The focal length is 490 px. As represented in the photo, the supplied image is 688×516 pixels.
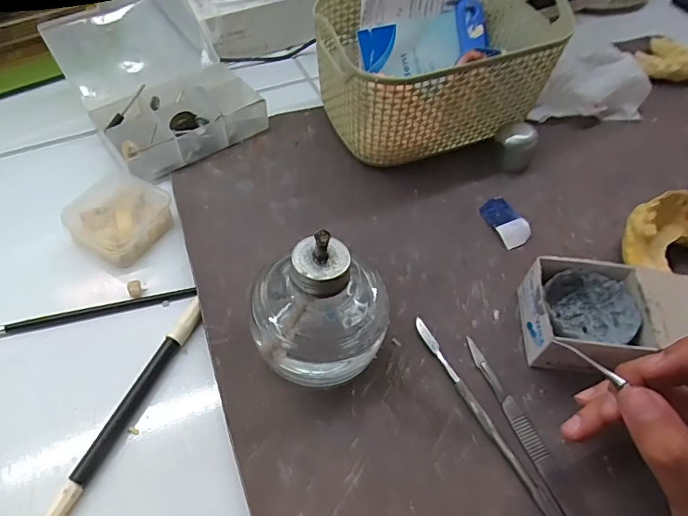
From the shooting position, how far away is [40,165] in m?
0.351

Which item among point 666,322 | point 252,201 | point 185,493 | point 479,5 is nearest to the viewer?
point 185,493

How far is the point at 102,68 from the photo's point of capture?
1.215ft

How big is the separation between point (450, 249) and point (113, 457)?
0.774 ft

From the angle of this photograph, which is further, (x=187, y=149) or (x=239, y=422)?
(x=187, y=149)

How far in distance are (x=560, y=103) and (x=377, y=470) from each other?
0.322 meters

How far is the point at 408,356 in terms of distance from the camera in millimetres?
282

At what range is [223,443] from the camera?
0.245 meters

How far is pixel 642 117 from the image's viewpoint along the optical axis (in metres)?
0.416

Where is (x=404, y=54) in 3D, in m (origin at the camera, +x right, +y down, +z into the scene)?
(0.047, -0.159, 0.392)

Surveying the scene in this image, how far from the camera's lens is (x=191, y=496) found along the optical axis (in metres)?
0.233

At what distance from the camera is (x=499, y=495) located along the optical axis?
0.241m

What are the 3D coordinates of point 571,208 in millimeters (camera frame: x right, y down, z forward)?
(163, -35, 360)

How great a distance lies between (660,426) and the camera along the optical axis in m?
0.198

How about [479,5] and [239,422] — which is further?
[479,5]

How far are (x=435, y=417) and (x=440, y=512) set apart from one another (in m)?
0.047

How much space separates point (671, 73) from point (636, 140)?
84 mm

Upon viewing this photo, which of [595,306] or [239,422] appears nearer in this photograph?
[239,422]

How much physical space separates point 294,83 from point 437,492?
34.0 cm

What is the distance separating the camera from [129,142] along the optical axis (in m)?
0.353

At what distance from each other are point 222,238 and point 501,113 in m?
0.220

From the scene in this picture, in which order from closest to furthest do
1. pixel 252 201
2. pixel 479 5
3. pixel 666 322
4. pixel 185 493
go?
1. pixel 185 493
2. pixel 666 322
3. pixel 252 201
4. pixel 479 5

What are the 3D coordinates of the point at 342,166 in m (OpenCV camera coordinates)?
(-0.002, -0.068, 0.369)
